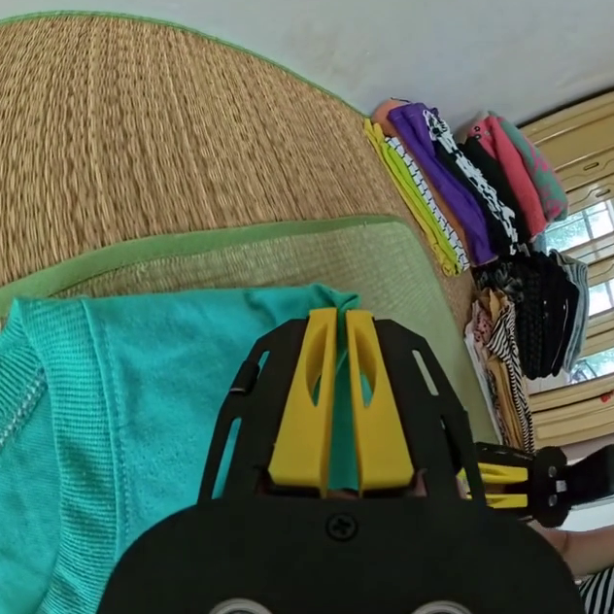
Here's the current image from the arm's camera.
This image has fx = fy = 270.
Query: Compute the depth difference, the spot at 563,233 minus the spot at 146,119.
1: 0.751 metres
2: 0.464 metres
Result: 1
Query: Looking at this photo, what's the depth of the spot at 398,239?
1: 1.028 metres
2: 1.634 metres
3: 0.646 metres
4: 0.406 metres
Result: 4
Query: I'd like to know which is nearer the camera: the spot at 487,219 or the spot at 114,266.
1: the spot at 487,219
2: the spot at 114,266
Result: 2
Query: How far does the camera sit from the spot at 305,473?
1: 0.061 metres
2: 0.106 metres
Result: 1
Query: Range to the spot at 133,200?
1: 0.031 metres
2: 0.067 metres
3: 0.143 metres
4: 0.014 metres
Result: 3
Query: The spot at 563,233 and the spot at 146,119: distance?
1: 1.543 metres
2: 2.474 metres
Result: 1
